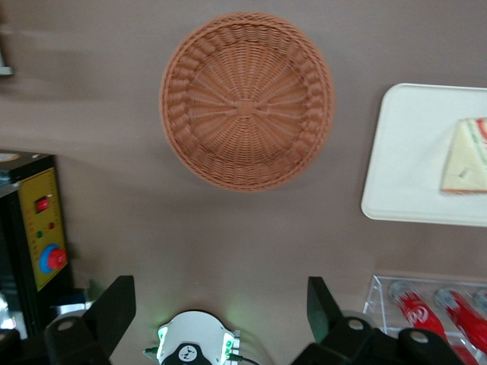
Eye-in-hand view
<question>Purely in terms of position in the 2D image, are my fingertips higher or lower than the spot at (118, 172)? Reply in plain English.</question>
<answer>The fingertips are lower in the 2D image.</answer>
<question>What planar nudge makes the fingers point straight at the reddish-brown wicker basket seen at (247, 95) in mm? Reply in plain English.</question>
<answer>Needs 18 millimetres to the right and 153 millimetres up to point at the reddish-brown wicker basket seen at (247, 95).</answer>
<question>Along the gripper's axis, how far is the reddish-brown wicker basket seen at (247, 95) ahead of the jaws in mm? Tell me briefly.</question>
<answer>397 millimetres along the approach axis.</answer>
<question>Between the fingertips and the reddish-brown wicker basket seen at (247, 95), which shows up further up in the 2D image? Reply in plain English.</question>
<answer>In the 2D image, the reddish-brown wicker basket seen at (247, 95) appears further up.</answer>
